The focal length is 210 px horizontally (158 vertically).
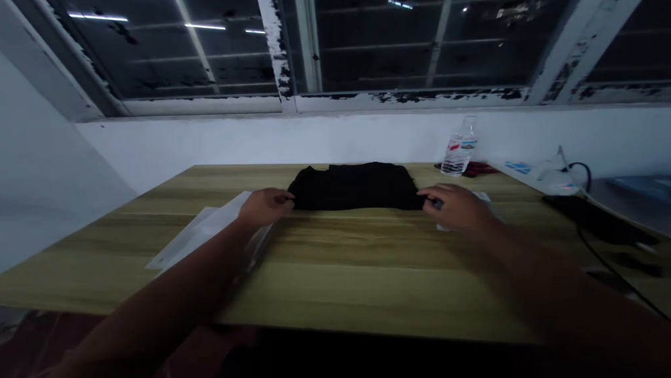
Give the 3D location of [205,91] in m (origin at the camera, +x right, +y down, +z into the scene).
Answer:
(-0.502, -0.497, 0.771)

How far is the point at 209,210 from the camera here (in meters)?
0.533

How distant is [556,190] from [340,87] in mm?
723

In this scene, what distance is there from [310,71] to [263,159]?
42.6 cm

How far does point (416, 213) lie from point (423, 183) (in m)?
0.164

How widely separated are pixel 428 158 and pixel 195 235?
0.772 meters

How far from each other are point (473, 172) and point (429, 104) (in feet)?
1.070

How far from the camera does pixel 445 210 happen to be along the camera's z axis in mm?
394

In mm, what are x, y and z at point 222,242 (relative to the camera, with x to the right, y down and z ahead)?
(-196, 120, 376)

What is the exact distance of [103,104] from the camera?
82.8cm

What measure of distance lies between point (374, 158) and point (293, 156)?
288 mm

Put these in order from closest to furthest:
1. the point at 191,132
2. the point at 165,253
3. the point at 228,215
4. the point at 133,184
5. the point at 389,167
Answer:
1. the point at 165,253
2. the point at 228,215
3. the point at 389,167
4. the point at 191,132
5. the point at 133,184

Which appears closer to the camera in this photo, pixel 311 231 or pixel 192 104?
pixel 311 231

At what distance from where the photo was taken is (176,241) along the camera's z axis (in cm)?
45.1

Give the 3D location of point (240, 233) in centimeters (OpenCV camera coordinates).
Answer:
(-17.0, 10.4, 38.8)

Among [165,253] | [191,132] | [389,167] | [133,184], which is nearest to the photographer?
[165,253]

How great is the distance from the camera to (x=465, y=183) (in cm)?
62.9

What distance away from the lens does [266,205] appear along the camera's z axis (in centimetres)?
41.2

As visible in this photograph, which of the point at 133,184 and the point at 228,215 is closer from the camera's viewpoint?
the point at 228,215

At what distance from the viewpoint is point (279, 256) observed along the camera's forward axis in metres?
0.403

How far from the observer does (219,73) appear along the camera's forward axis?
0.715 m

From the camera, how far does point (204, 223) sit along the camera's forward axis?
0.484 m

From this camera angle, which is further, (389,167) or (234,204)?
(389,167)
